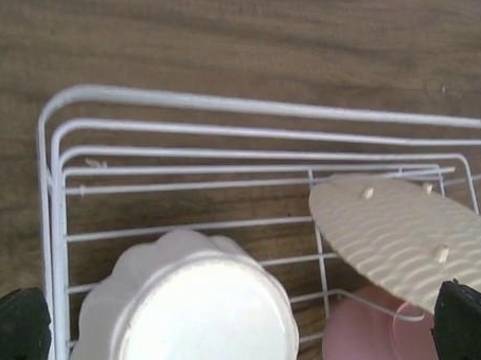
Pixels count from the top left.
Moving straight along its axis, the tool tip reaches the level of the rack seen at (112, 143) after 0.198 meters.
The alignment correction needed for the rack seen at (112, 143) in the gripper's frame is 0.089 meters left and 0.041 meters down.
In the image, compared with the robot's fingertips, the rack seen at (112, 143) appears higher.
